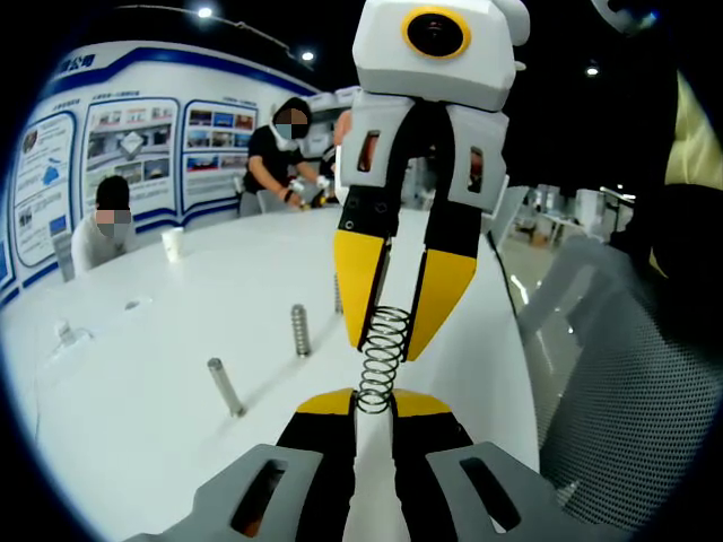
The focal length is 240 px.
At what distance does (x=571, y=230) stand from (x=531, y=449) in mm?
5159

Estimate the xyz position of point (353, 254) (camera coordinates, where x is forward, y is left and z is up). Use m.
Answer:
(0.094, 0.006, 0.009)

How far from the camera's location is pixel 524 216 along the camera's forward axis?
3.967m

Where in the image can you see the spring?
(381, 359)

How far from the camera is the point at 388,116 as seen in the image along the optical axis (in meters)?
0.101

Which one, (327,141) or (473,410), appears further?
(327,141)

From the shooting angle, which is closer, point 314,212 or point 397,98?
point 397,98

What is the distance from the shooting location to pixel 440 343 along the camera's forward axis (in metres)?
0.270

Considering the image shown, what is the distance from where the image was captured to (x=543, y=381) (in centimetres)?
21.0

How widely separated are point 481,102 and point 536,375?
0.295 meters

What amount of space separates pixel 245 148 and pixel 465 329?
275.9 cm

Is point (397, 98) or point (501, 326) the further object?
point (501, 326)

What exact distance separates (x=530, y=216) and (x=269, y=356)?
5.153m

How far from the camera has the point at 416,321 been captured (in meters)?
0.090

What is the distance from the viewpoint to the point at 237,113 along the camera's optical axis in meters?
1.808

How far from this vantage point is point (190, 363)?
0.199 metres

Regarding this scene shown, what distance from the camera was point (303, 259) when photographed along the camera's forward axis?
529 mm

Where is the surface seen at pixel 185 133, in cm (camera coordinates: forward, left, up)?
(137.5, 163.2, 128.7)
